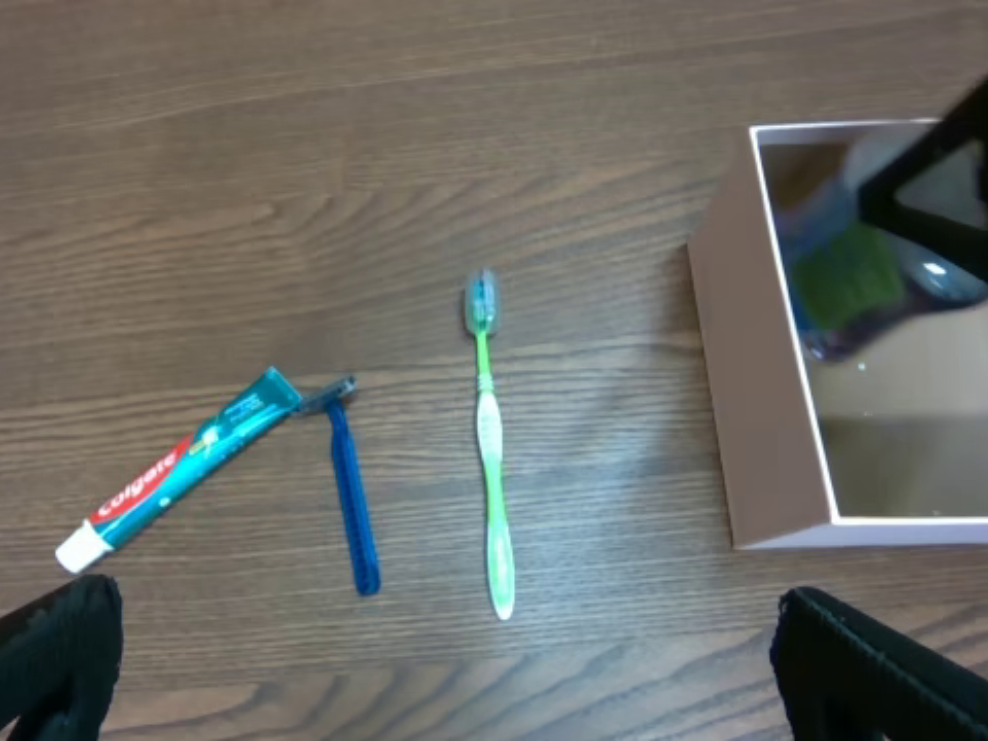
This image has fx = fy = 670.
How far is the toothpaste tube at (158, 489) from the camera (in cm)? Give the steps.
Physical size ~ 14.9 cm
Edges: (64, 567), (288, 384)
Apparent size = sqrt((288 - 64)**2 + (567 - 384)**2) = 289 px
Distance = focal length * physical size / apparent size = 670 * 14.9 / 289 = 34.5 cm
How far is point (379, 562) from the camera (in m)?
0.349
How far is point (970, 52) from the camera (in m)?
0.449
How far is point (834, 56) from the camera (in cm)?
45.3
